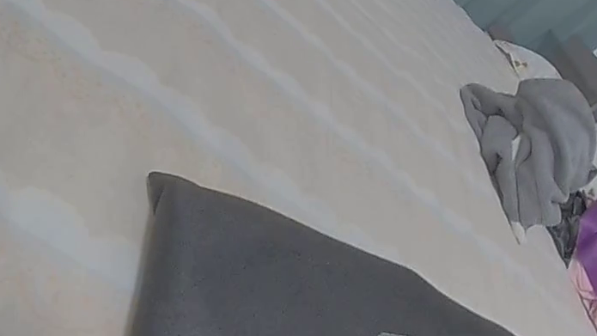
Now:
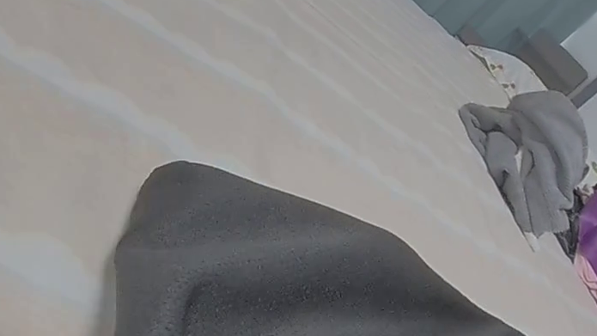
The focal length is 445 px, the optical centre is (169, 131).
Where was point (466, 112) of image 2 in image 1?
[467, 91]
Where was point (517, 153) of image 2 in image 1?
[515, 138]
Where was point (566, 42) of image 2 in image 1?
out of view
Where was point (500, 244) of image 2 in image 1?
[481, 230]
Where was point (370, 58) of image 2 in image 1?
[361, 18]
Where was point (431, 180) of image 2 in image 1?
[402, 142]
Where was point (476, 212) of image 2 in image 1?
[453, 187]
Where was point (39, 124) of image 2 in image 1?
out of view
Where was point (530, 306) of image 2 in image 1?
[501, 296]
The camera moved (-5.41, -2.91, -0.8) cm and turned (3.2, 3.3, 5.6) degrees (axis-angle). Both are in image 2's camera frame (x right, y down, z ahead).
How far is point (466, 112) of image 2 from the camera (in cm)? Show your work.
Match in image 1: (467, 91)
Lens distortion: too large to triangulate
Depth: about 52.3 cm
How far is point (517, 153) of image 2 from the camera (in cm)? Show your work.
Match in image 1: (515, 138)
Lens distortion: too large to triangulate
Depth: about 44.7 cm
